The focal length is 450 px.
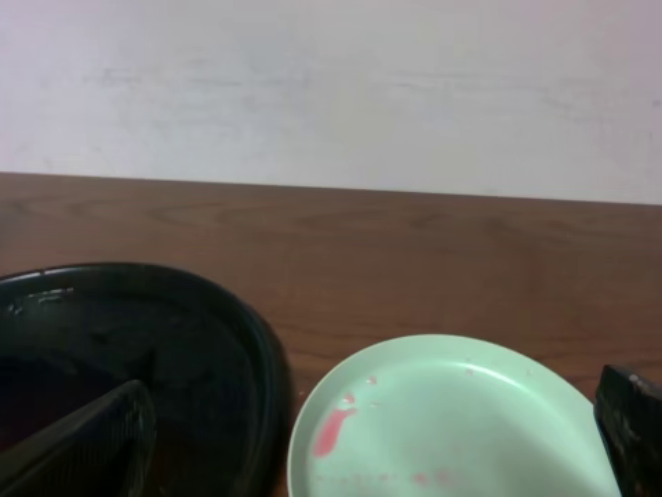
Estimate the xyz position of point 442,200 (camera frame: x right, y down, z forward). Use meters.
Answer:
(0.149, -0.064, 0.590)

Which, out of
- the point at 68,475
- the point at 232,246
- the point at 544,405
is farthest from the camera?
the point at 232,246

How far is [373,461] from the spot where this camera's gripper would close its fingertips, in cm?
19.7

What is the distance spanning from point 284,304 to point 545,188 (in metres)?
0.394

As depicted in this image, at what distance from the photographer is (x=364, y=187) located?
2.029 feet

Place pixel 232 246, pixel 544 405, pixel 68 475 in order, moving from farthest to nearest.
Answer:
pixel 232 246 → pixel 544 405 → pixel 68 475

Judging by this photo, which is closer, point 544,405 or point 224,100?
point 544,405

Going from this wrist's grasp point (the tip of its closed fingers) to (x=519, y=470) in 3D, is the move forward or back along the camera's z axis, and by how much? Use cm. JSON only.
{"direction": "forward", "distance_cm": 16.2}

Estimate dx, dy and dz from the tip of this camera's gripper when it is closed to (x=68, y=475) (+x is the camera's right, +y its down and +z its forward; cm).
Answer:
(-4.8, 0.1, -2.2)

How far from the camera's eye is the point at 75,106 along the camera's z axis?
2.078 ft

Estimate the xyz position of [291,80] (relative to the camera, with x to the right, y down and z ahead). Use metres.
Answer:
(-0.048, -0.209, 0.561)

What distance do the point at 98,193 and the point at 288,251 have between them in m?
0.322

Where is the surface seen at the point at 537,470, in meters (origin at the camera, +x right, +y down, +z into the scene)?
(0.122, 0.131, 0.255)

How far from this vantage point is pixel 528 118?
1.775 ft

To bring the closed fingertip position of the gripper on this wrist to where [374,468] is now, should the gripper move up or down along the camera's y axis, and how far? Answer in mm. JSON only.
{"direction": "down", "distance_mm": 96}

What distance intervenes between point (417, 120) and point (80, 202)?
17.87 inches

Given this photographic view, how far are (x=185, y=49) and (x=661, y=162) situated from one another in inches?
24.28

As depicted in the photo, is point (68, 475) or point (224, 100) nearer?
point (68, 475)

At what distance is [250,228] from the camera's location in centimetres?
53.7

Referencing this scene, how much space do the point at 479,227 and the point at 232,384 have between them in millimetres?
343

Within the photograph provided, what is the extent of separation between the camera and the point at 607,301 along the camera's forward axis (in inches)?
15.59

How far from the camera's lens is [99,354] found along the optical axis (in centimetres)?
36.0

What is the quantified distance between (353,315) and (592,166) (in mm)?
395

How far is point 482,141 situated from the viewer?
0.565 meters

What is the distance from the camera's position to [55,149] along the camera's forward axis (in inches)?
26.53

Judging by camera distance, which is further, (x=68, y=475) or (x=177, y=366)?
(x=177, y=366)

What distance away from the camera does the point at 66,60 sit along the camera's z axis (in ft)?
1.971
